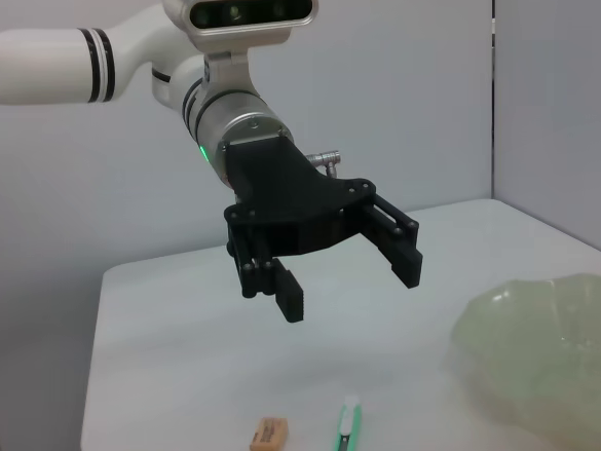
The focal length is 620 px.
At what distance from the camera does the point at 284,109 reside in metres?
0.869

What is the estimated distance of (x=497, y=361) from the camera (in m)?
0.527

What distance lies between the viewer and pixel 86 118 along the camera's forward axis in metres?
0.812

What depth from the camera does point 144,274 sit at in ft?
2.712

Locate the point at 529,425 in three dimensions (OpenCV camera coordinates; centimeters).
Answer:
(17.4, 15.2, 47.4)

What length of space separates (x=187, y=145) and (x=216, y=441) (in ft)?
1.512

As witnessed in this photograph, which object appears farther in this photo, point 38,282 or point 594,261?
point 38,282

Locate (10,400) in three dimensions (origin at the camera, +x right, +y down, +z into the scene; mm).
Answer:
(-420, 254, 921)

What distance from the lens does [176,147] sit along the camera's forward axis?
85.0cm

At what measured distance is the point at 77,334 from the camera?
0.906 m

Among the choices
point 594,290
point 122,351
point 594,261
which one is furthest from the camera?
point 594,261

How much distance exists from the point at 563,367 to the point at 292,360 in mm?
241

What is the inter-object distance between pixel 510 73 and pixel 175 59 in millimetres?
548

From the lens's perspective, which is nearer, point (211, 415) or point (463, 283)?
point (211, 415)

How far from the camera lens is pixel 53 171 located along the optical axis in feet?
2.705

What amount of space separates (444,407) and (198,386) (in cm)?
21.9

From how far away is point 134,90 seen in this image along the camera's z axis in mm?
813

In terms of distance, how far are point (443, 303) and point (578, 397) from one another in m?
0.194

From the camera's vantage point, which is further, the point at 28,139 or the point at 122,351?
the point at 28,139

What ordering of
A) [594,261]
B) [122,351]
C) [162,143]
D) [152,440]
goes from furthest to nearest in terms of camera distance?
[162,143], [594,261], [122,351], [152,440]

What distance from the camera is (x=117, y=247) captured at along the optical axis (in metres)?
0.879

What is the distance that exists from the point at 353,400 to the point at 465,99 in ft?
1.827

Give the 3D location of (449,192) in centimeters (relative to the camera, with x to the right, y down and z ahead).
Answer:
(23.3, -5.1, 96.8)
